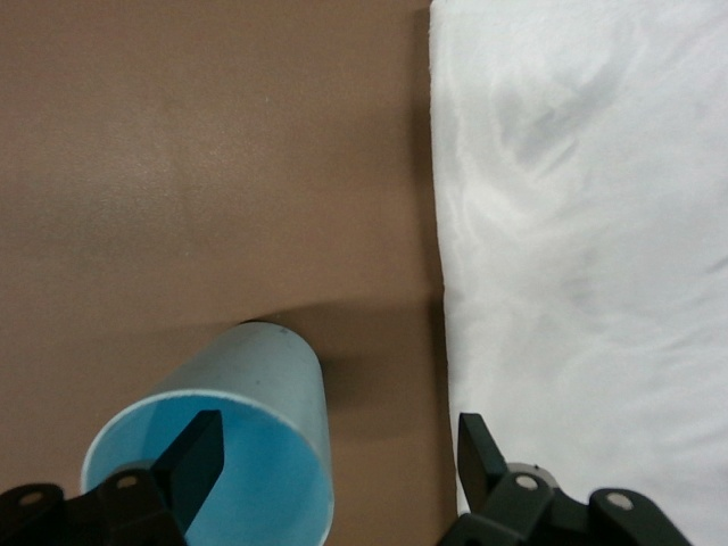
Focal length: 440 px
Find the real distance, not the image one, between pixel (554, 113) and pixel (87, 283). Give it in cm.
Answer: 21.7
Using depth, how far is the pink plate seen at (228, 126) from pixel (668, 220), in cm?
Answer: not found
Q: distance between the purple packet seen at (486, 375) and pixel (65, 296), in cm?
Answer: not visible
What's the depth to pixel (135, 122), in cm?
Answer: 18.3
